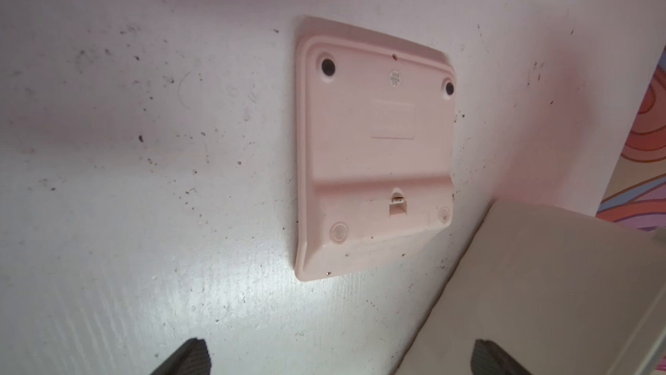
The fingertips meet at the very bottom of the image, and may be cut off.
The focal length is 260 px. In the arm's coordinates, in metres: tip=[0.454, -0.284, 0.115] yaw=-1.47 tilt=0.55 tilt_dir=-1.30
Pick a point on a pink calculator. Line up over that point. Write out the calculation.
Pink calculator: at (372, 152)
Spot straight below the gripper: (279, 240)
Offset right in the image ≈ 0.057 m
Offset up in the image ≈ 0.053 m
Image right, in the arm's axes = (cos(yaw), sin(yaw)) = (cos(-1.47), sin(-1.47)) = (0.101, -0.995)
Image up, in the arm's axes = (-sin(yaw), cos(yaw)) = (0.995, 0.101)
Move = offset right × image right + offset up × image up = 0.057 × (0.101, -0.995) + 0.053 × (0.995, 0.101) = (0.058, -0.051) m
Goal = tip + move = (0.454, -0.284) + (0.058, -0.051) = (0.512, -0.335) m
Distance to move = √(0.058² + (-0.051)²) = 0.077 m
Lined up to begin with (within 0.02 m)? 0.077 ≥ 0.02, so no
